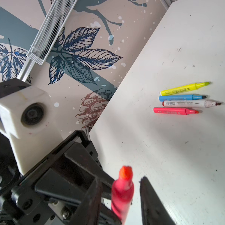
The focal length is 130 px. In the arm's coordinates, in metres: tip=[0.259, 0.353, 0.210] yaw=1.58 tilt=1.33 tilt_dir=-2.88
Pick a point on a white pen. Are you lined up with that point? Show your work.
White pen: at (186, 103)
Where the gripper would land if it went straight down: (212, 210)
Offset right in the image ~ 0.038 m, ignoring height (the point only appears left of the landing spot because of the viewpoint)
Offset up in the image ~ 0.181 m
Image right, in the arm's axes = (cos(yaw), sin(yaw)) = (cos(1.58), sin(1.58)) = (-0.009, 1.000)
Image up, in the arm's axes = (-sin(yaw), cos(yaw)) = (-1.000, -0.009)
Move = offset right * image right + offset up * image up = 0.038 * (-0.009, 1.000) + 0.181 * (-1.000, -0.009) = (-0.181, 0.036) m
Goal = tip + move = (0.259, 0.353) + (-0.181, 0.036) = (0.078, 0.389) m
Length of the move = sqrt((-0.181)**2 + 0.036**2) = 0.185 m
Lined up (within 0.02 m)? 0.185 >= 0.02, so no
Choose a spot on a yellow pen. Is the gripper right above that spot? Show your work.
Yellow pen: at (182, 89)
Where the gripper would land if it went straight down: (212, 210)
Offset right in the image ~ 0.044 m, ignoring height (the point only appears left of the landing spot because of the viewpoint)
Offset up in the image ~ 0.225 m
Image right, in the arm's axes = (cos(yaw), sin(yaw)) = (cos(1.58), sin(1.58)) = (-0.009, 1.000)
Image up, in the arm's axes = (-sin(yaw), cos(yaw)) = (-1.000, -0.009)
Move = offset right * image right + offset up * image up = 0.044 * (-0.009, 1.000) + 0.225 * (-1.000, -0.009) = (-0.225, 0.042) m
Goal = tip + move = (0.259, 0.353) + (-0.225, 0.042) = (0.034, 0.395) m
Length of the move = sqrt((-0.225)**2 + 0.042**2) = 0.229 m
Lined up (within 0.02 m)? 0.229 >= 0.02, so no
